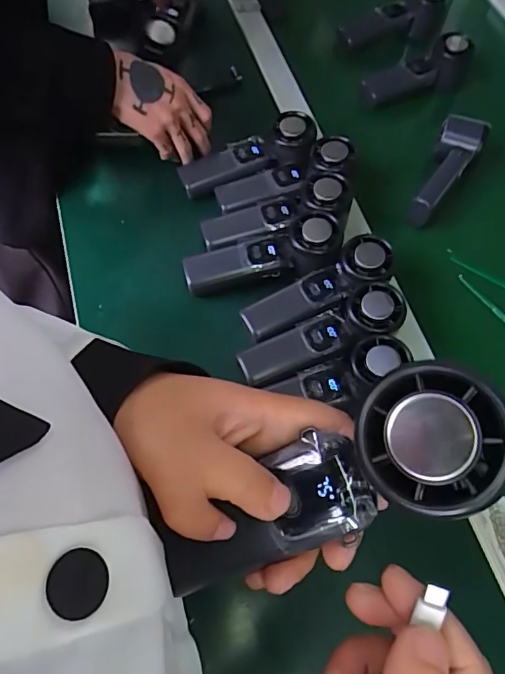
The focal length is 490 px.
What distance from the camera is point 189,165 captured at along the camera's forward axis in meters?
0.58

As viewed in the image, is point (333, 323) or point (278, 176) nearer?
point (333, 323)

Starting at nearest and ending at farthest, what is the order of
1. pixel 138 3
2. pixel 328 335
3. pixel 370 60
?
pixel 328 335 → pixel 138 3 → pixel 370 60

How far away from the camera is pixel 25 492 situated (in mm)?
144

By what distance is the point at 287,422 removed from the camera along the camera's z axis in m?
0.22

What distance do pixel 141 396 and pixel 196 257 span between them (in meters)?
0.32

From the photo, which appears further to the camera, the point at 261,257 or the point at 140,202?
the point at 140,202

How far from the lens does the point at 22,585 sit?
135mm

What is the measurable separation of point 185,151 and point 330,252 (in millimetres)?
210

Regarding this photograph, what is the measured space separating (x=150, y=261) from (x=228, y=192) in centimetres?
12.0

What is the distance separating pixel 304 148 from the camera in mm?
566

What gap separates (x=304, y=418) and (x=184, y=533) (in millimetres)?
71

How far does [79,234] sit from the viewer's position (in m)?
0.55

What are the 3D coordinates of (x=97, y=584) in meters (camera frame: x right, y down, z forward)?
(-0.047, 0.075, 0.150)

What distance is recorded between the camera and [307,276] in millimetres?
499

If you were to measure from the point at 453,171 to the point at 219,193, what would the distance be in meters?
0.28

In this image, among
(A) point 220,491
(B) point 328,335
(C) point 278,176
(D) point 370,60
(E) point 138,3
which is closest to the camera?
(A) point 220,491

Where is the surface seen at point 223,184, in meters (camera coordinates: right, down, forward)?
(-0.033, -0.174, 0.565)

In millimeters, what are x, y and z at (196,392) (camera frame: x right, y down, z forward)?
(-25, 24, 216)

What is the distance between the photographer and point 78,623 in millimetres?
142

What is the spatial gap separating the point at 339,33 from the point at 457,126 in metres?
0.27

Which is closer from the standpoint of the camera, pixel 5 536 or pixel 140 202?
pixel 5 536

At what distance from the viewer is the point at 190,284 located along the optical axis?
1.677 feet
